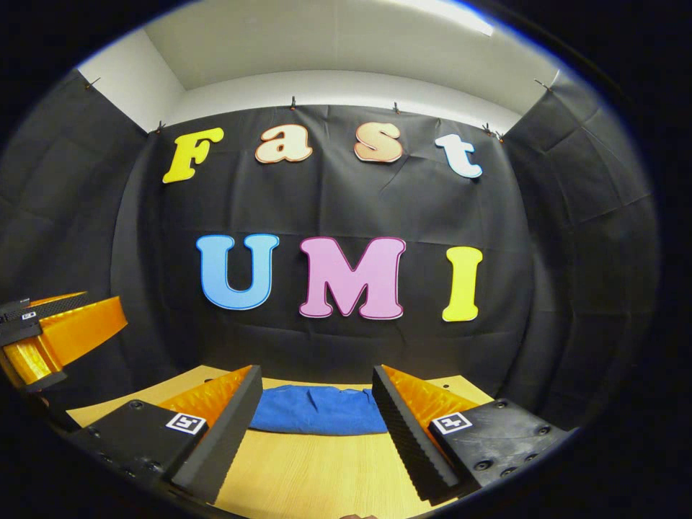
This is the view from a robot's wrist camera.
Point x=453, y=244 is how far from the camera? No need to be exact. That's 81 cm.
Say which is more distant from the camera: point x=310, y=411 or point x=184, y=128. Point x=184, y=128 is further.
Depth to point x=495, y=344, please. No need to be exact. Close to 78 cm.
What's the spatial distance between point x=463, y=372 and point x=205, y=114? No need to be exact. Best guess: 187 cm.
Please tell me the depth of point x=290, y=382 as seen from the camera. No need to be exact. It's roughly 75 cm from the lens.
what is distance of point x=463, y=372 to the camera
No need to be exact. About 78 cm.
What distance is point x=205, y=114 from the camera at? No need to be exact. About 81 cm.
Could you work out the distance between point x=495, y=344 and point x=310, y=411? No need to be exact. Best guess: 79 cm.
